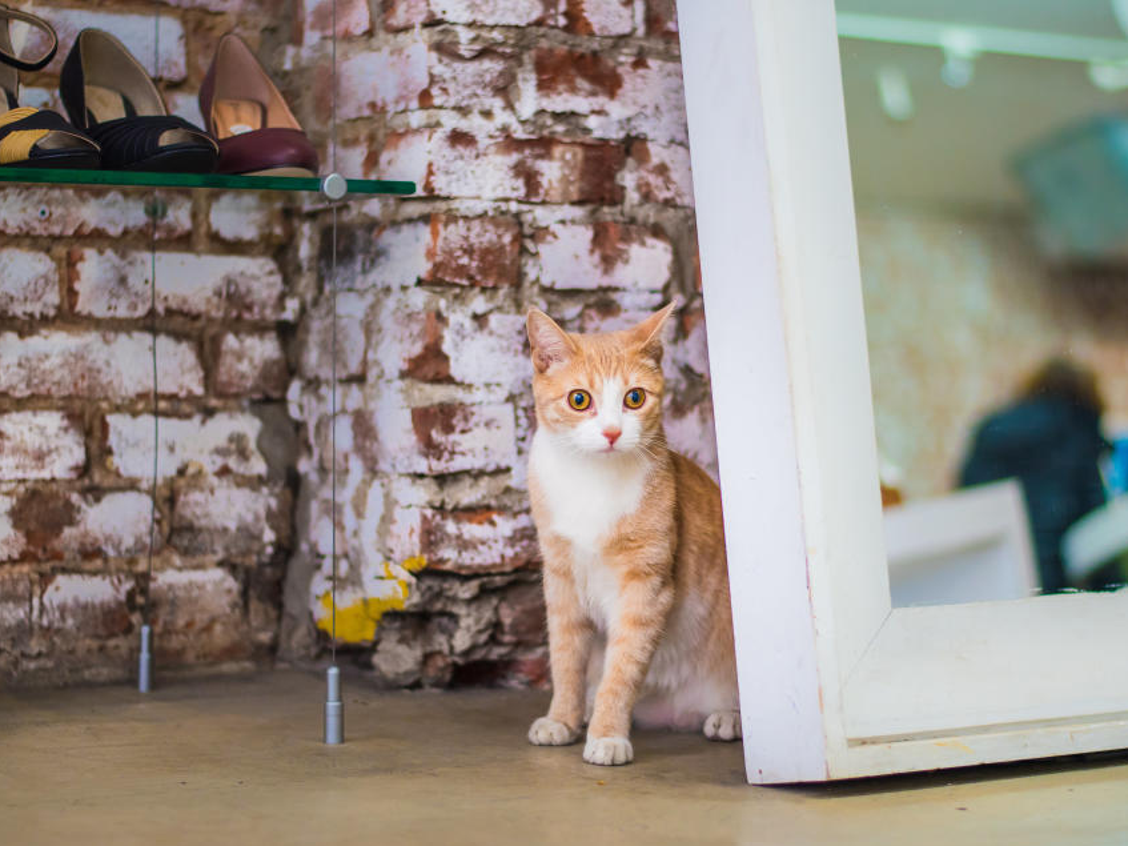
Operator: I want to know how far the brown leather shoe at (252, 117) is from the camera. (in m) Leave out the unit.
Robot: 1.556
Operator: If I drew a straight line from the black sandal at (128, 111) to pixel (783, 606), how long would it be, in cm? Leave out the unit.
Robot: 69.8
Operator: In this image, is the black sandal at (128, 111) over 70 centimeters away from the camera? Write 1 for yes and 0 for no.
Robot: 1
